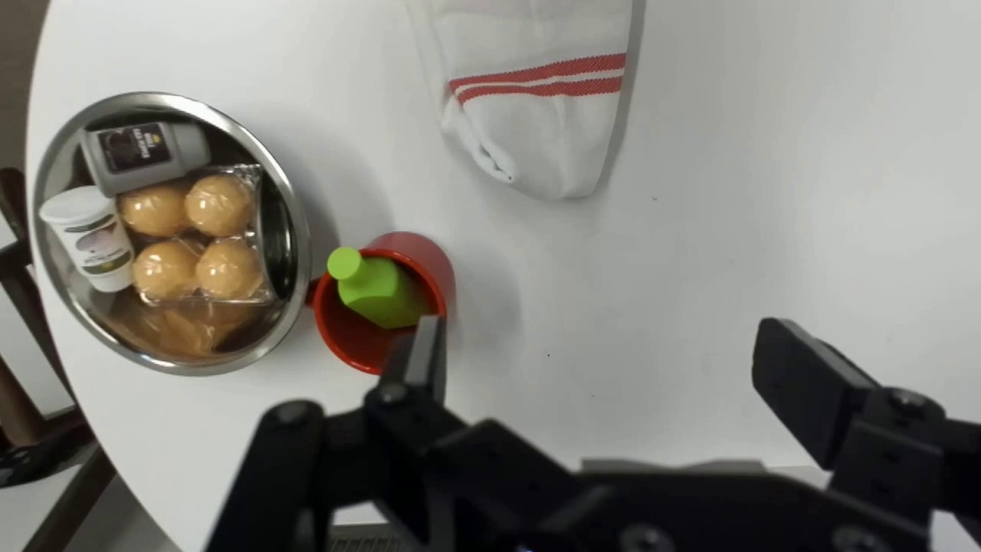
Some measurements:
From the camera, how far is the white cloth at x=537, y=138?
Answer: 36.4 centimeters.
